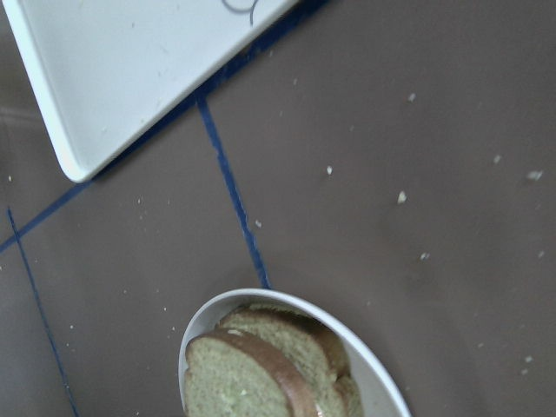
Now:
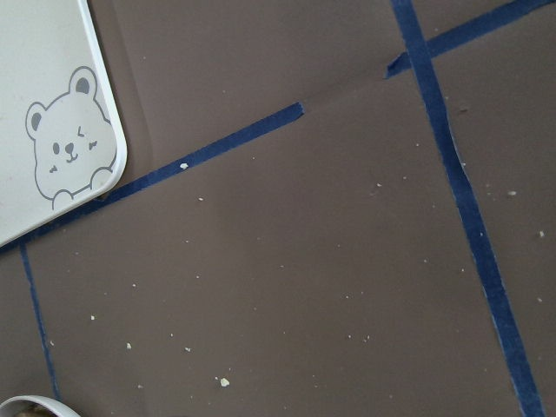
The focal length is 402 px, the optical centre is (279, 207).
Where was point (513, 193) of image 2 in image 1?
out of view
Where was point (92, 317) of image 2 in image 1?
[329, 169]
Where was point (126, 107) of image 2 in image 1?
out of view
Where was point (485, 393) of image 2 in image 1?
out of view
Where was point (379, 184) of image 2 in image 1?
out of view
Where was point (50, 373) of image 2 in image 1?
[258, 265]
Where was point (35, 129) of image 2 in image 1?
out of view
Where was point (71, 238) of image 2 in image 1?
[285, 61]
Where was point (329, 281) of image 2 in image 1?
out of view
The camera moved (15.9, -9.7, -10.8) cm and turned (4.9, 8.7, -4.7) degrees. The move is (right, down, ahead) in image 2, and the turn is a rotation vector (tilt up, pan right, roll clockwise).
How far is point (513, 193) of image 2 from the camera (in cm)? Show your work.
Same point in image 1: out of view, so can't triangulate
Depth ≈ 19.9 cm
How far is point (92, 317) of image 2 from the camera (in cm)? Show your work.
Same point in image 1: (329, 169)
Lens distortion: small
Without the rotation = (329, 169) rotated by (-4.9, -8.7, 4.7) degrees = (269, 205)
Parallax in x = 269 - 92 = 177 px
Pixels from centre = 269 - 279 = -10 px
Depth = (focal length * move right - pixels from centre * move ahead) / parallax = (402 * 15.9 - (-10) * (-10.8)) / 177 = (6391.8 - 108) / 177 = 6283.8 / 177 = 35.5 cm
